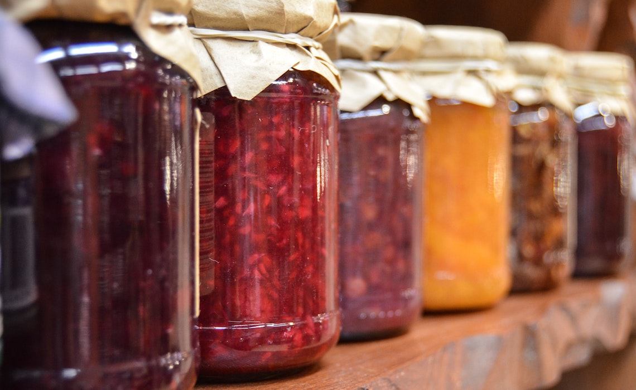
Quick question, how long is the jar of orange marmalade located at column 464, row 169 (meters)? 0.145
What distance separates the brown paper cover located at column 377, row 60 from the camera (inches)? 20.5
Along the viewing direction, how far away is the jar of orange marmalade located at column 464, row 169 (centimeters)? 58.8
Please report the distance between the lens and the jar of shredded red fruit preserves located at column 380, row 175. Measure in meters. 0.515
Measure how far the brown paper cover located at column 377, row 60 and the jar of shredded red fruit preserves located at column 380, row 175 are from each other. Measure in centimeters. 5.3
